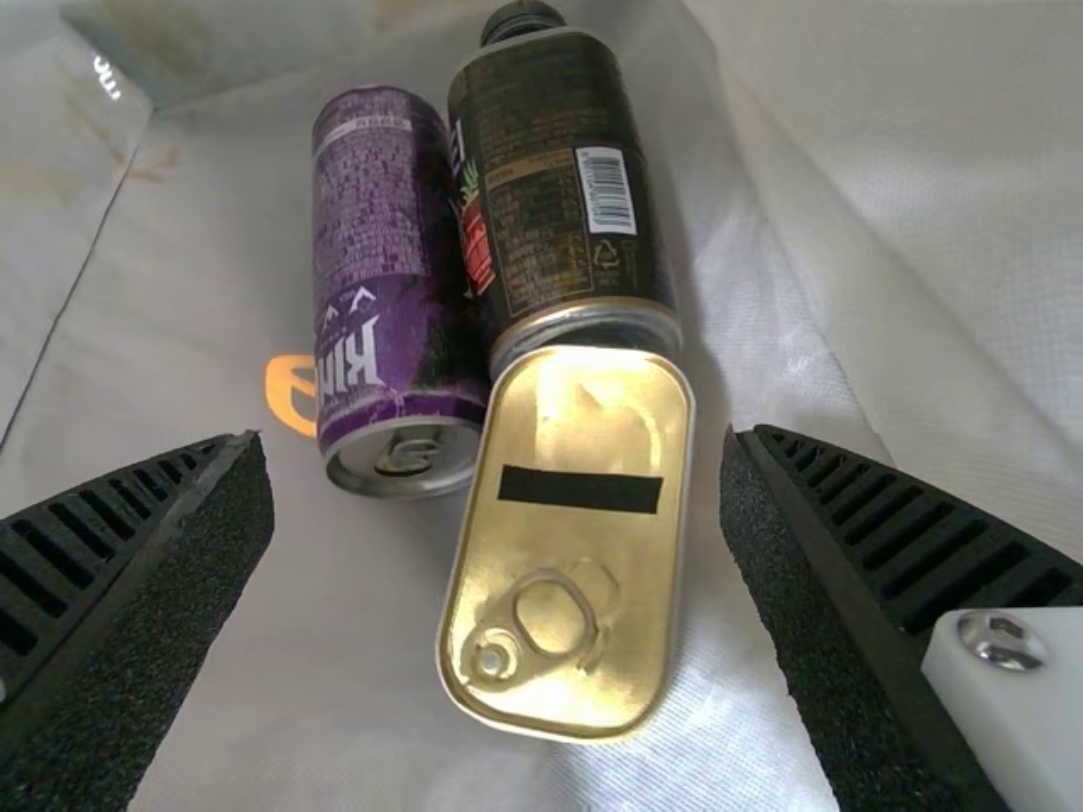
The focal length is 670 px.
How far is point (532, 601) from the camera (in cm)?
16.1
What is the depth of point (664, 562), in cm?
16.0
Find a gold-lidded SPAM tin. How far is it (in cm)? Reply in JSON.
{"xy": [562, 596], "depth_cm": 16.0}
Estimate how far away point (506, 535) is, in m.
0.17
